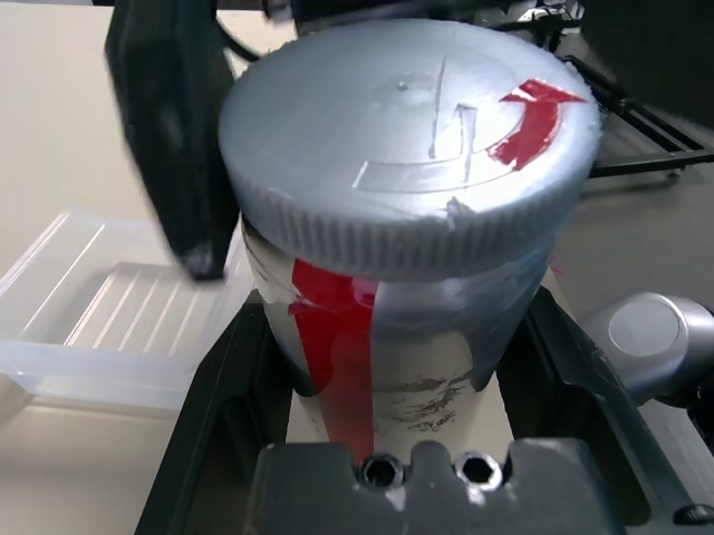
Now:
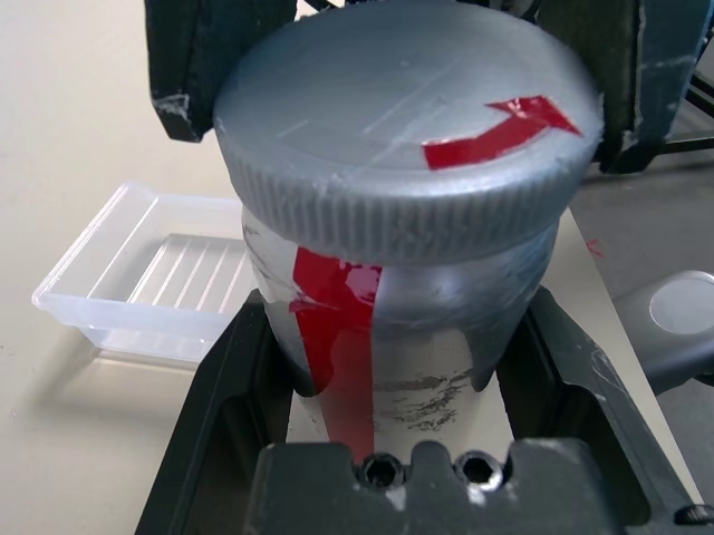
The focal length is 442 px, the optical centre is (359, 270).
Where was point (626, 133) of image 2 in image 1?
moved
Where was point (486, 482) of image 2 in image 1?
on the gripper
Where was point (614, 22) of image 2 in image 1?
moved
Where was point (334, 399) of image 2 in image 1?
on the gripper
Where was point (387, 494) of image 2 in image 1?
on the gripper
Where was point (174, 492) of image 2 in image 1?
on the gripper
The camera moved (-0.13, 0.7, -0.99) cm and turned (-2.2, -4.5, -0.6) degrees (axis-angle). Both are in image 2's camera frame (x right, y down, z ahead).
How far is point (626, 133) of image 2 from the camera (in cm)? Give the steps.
Same point in image 1: it moved, so can't triangulate
Depth ~ 6.5 cm
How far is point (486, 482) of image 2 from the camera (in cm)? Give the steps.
Same point in image 1: it moves with the camera, so can't triangulate
Depth ~ 5.9 cm
